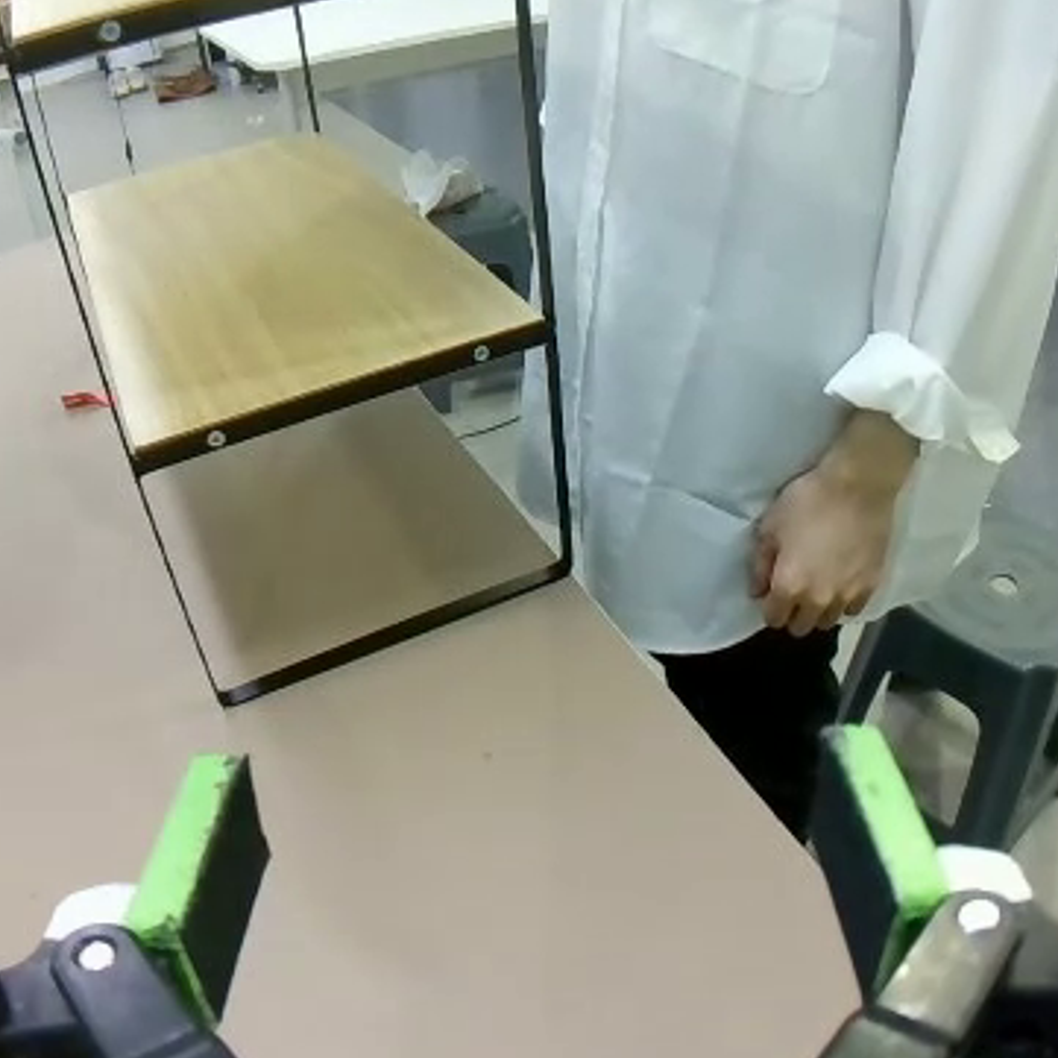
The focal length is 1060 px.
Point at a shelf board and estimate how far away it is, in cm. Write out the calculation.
Pixel: (268, 288)
Edge pixels: (99, 336), (431, 228)
Span in the image = √((431 − 99)² + (336 − 228)²) = 349 px
Physical span ≈ 19.6 cm
Depth = focal length × physical span / span in the image = 1060 × 19.6 / 349 = 59.5 cm
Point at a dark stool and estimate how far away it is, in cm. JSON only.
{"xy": [1009, 640], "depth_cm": 108.1}
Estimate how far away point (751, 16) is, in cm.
54.2
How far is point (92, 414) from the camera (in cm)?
78.5
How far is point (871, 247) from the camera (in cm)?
57.8
